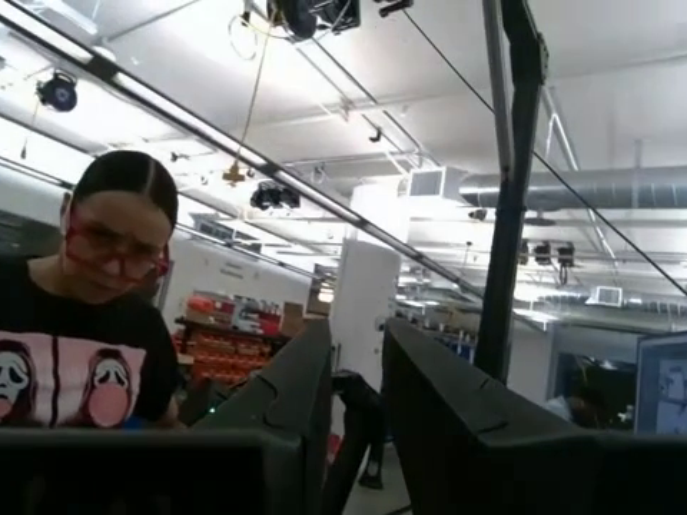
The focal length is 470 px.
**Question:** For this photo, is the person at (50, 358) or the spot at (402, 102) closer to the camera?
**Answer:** Between the person at (50, 358) and the spot at (402, 102), the one closer to the camera is the person at (50, 358).

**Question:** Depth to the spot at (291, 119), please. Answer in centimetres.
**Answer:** Seen from the camera, the spot at (291, 119) lies at a depth of 407 cm.

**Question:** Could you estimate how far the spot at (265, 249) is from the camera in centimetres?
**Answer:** The distance from the camera to the spot at (265, 249) is 547 cm.

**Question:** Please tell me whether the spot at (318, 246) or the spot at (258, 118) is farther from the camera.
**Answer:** Of the spot at (318, 246) and the spot at (258, 118), the camera is farther from the spot at (318, 246).

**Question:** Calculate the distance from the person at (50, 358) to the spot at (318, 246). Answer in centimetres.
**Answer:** From the person at (50, 358) to the spot at (318, 246) it is 499 cm.

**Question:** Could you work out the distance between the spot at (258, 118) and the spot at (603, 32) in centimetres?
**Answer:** In the real scene, the spot at (258, 118) and the spot at (603, 32) are separated by 262 cm, point to point.

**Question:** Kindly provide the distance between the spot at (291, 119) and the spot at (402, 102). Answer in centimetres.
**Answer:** The 3D distance between the spot at (291, 119) and the spot at (402, 102) comes to 100 cm.

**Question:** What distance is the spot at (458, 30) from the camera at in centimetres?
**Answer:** From where the picture was taken, the spot at (458, 30) is about 295 cm away.

